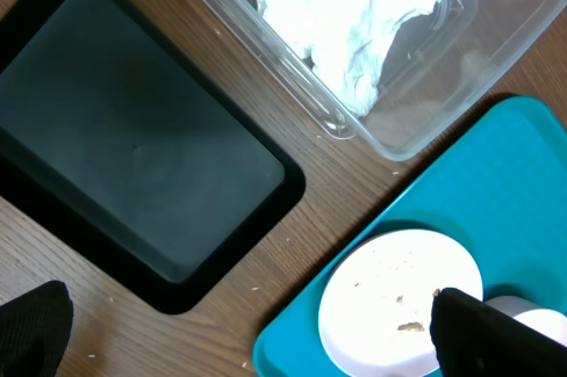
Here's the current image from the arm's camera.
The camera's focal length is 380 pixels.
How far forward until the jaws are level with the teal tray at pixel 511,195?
29.0 centimeters.
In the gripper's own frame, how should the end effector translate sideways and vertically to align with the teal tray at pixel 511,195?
Right: 28.5 centimeters; down: 13.6 centimeters.
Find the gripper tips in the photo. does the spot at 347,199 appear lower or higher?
Higher.
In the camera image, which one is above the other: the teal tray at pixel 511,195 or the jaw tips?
The teal tray at pixel 511,195.
